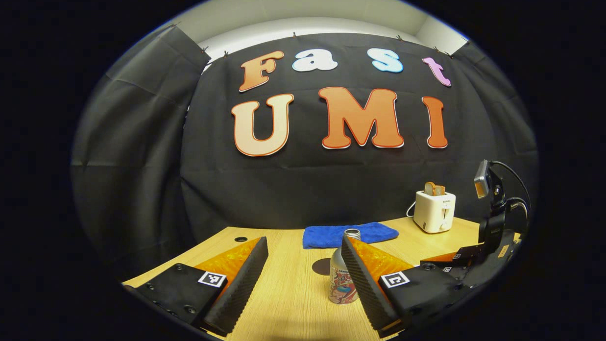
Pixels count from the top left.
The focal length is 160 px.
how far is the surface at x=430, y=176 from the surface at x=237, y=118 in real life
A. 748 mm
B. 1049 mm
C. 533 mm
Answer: B
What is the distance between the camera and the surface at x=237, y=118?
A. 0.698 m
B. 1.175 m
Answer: A
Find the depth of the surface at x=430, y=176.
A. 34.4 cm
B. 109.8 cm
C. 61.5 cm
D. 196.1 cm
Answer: C
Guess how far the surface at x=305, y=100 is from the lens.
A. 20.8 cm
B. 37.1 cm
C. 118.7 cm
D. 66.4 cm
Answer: D
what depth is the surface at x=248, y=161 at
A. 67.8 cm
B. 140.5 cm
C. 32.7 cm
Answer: A
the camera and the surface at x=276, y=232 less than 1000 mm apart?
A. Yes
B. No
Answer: A
